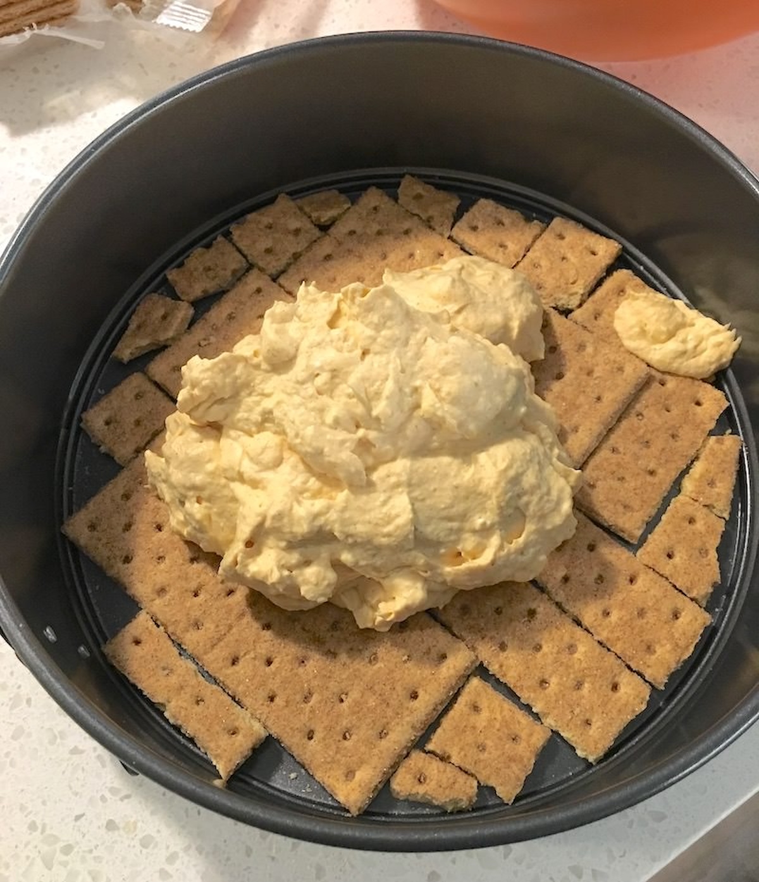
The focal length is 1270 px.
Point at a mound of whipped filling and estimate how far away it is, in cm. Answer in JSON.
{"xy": [375, 447], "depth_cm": 37.8}
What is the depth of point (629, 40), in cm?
44.1
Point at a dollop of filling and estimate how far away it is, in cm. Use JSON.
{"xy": [673, 335], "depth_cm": 42.8}
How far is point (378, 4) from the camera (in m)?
0.478
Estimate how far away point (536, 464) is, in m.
0.385
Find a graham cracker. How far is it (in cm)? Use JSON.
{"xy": [279, 646], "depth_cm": 39.9}
